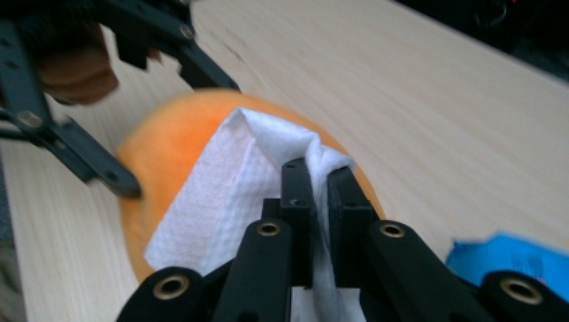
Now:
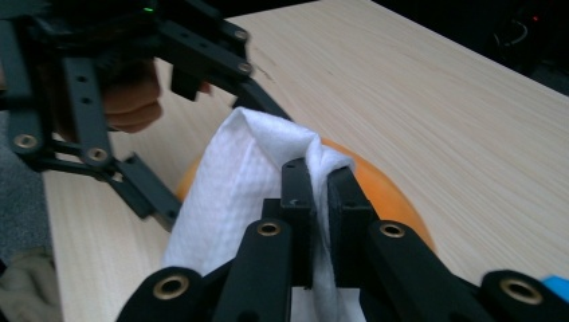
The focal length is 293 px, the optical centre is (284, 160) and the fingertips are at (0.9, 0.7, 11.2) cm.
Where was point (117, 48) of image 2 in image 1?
[46, 12]
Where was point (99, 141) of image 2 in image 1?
[32, 107]
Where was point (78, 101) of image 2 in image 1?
[4, 65]
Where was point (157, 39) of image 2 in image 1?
[90, 2]
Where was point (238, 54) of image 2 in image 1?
[182, 19]
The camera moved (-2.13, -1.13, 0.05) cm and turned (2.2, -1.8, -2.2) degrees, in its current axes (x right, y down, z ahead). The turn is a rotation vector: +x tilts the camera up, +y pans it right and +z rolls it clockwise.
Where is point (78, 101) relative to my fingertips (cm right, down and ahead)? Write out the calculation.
Same point in image 1: (4, 65)
Lens distortion: small
Corrected for the turn = (4, 65) rotated by (-2.2, 1.8, 2.2) degrees = (28, 70)
Shift in x = 28 − 78 = -50 px
Pixels from centre = 28 − 284 = -256 px
Depth = (focal length × move right − pixels from centre × move ahead) ÷ shift = (293 × (-2.13) − (-256) × 0.05) ÷ (-50) = (-624.09 − (-12.8)) ÷ (-50) = -611.29 ÷ (-50) = 12.2 cm
Right of the camera = (x − centre x) × depth ÷ focal length = (78 − 284) × 12.2 ÷ 293 = -8.6 cm
Down from the camera = (y − centre y) × depth ÷ focal length = (101 − 160) × 12.2 ÷ 293 = -2.5 cm
Offset = (right, down, depth) − fingertips = (-8.6, -2.5, 12.2) − (0.9, 0.7, 11.2) = (-9.5, -3.2, 1.0) cm
Between the fingers? no
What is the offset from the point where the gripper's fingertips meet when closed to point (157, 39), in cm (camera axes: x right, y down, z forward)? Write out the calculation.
Same point in image 1: (90, 2)
Lens distortion: small
Corrected for the turn = (90, 2) rotated by (-2.2, 1.8, 2.2) degrees = (112, 12)
Shift in x = 112 − 157 = -45 px
Pixels from centre = 112 − 284 = -172 px
Depth = (focal length × move right − pixels from centre × move ahead) ÷ shift = (293 × (-2.13) − (-172) × 0.05) ÷ (-45) = (-624.09 − (-8.6)) ÷ (-45) = -615.49 ÷ (-45) = 13.7 cm
Right of the camera = (x − centre x) × depth ÷ focal length = (157 − 284) × 13.7 ÷ 293 = -5.9 cm
Down from the camera = (y − centre y) × depth ÷ focal length = (39 − 160) × 13.7 ÷ 293 = -5.7 cm
Offset = (right, down, depth) − fingertips = (-5.9, -5.7, 13.7) − (0.9, 0.7, 11.2) = (-6.8, -6.4, 2.5) cm
Between the fingers? no
